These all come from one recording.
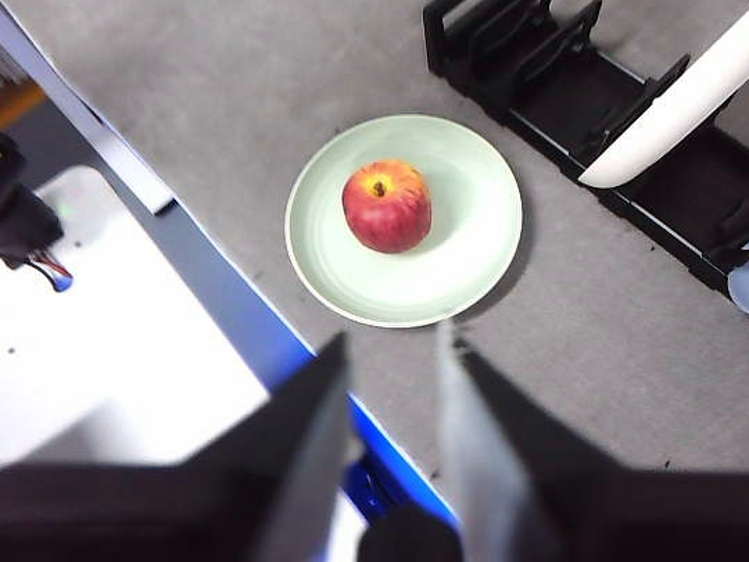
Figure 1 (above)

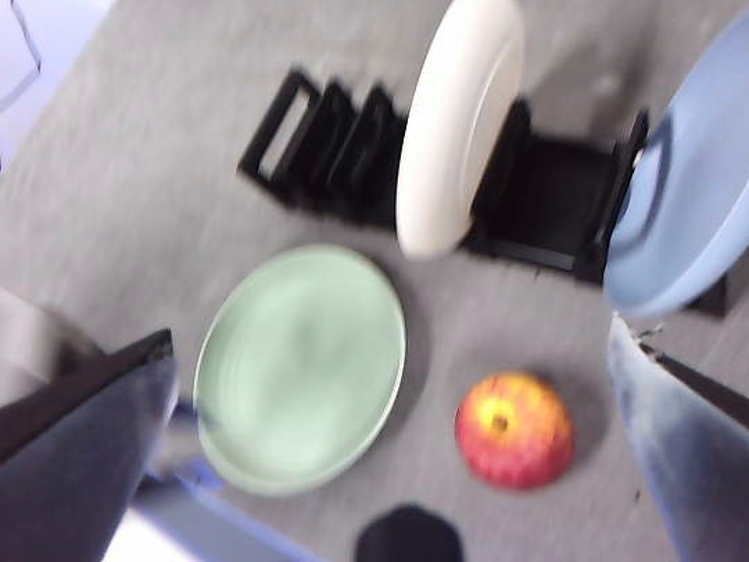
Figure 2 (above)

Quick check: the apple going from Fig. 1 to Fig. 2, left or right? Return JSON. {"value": "right"}
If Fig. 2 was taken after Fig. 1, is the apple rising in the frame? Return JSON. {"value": "no"}
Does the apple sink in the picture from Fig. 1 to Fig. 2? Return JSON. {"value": "yes"}
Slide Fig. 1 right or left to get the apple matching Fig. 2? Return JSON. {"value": "right"}
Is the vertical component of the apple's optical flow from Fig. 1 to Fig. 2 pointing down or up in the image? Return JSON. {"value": "down"}
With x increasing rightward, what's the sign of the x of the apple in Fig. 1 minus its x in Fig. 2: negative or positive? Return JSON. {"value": "negative"}
